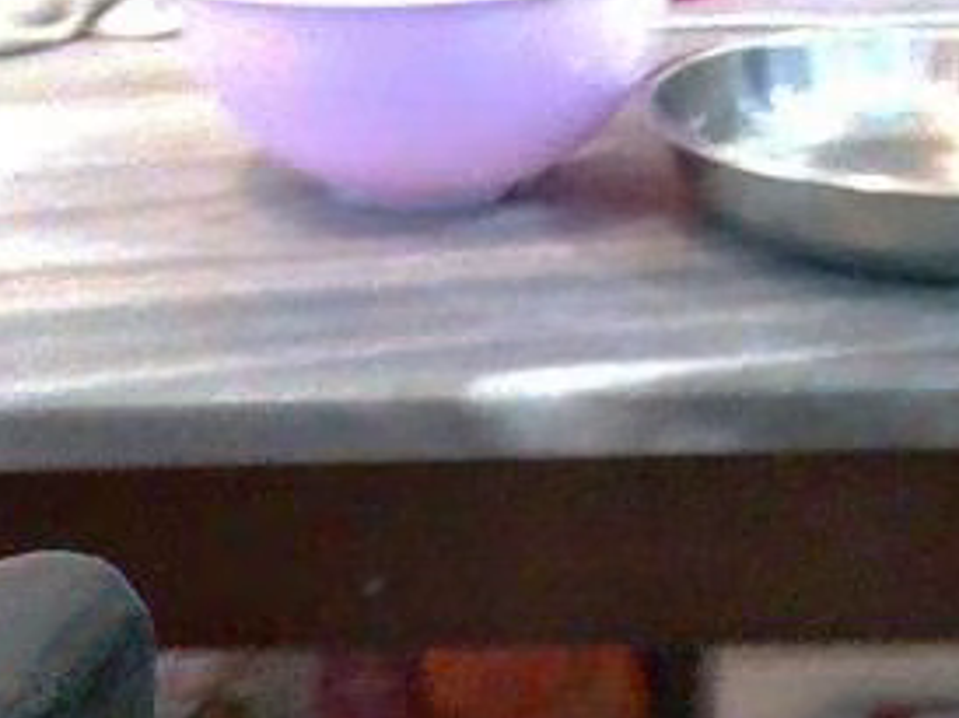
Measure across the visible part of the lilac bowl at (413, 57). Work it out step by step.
Real span ~ 12.1 cm
Edge pixels: (198, 68), (653, 46)
Span in the image = sqrt((653 - 198)**2 + (68 - 46)**2) = 456 px
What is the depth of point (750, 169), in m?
0.337
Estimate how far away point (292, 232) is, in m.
0.387
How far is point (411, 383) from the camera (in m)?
0.313
